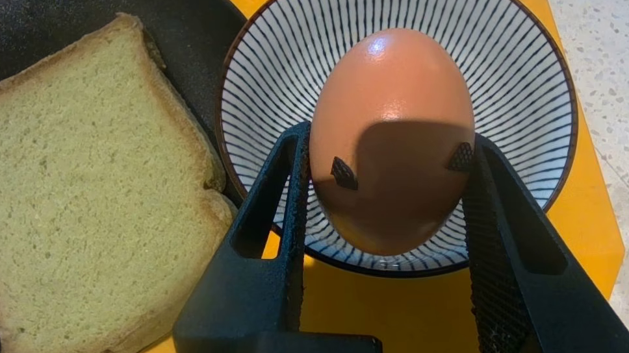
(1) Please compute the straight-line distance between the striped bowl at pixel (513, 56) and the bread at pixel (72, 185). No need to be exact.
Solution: roughly 179 mm
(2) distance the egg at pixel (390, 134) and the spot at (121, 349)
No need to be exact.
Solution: roughly 125 mm
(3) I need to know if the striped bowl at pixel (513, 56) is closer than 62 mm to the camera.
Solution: nope
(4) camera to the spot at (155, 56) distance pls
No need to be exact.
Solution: roughly 199 mm
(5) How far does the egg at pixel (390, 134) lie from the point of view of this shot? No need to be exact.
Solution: roughly 94 mm
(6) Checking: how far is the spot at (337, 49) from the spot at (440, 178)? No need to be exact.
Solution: roughly 90 mm
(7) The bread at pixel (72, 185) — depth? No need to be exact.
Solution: roughly 176 mm
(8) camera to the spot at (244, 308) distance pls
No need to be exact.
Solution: roughly 74 mm
